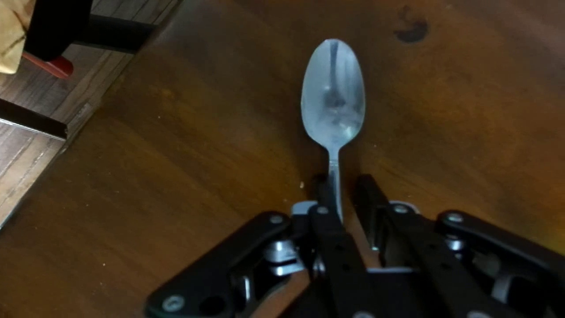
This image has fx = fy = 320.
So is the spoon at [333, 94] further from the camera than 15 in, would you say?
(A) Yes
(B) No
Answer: B
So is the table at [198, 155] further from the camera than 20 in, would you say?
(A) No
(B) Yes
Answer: A
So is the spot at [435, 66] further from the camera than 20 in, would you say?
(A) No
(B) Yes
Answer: A
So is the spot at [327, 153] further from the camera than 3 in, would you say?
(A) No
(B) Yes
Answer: B
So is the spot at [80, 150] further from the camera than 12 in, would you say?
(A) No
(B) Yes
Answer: A
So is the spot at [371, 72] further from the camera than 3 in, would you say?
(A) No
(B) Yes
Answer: B
